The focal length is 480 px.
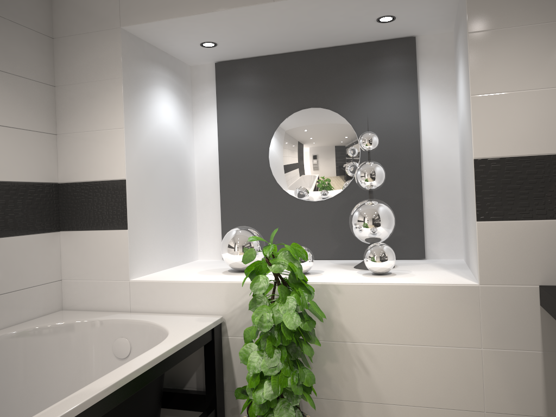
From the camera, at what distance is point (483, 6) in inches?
83.6

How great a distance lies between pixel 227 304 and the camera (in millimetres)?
2474

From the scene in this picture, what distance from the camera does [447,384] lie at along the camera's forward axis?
2.17 m

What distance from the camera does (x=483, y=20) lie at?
2.12 meters

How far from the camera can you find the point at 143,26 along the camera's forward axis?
2669 millimetres

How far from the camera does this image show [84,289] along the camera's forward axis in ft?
8.94

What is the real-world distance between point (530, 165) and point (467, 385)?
3.31 feet

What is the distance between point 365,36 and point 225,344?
6.53ft

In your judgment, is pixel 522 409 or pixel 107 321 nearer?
pixel 522 409

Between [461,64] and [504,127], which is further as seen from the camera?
[461,64]

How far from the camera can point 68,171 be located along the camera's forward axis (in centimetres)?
276

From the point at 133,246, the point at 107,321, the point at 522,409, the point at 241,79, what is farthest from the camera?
the point at 241,79

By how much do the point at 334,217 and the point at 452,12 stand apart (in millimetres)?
1387

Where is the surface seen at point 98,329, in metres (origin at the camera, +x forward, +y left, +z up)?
(2.50, 0.93, -0.71)

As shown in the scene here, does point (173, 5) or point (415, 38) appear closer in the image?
point (173, 5)

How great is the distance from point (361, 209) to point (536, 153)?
36.7 inches

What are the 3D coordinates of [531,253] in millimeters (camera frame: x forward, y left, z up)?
(2068, -1089, -263)

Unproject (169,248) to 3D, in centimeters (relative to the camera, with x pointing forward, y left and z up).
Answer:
(306, 69, -36)

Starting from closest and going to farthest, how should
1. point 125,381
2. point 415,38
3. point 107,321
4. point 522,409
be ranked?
1. point 125,381
2. point 522,409
3. point 107,321
4. point 415,38

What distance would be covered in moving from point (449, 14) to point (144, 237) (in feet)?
7.02

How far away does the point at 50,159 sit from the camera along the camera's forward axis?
2.73m

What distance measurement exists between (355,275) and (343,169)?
2.74ft

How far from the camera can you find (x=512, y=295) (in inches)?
82.2
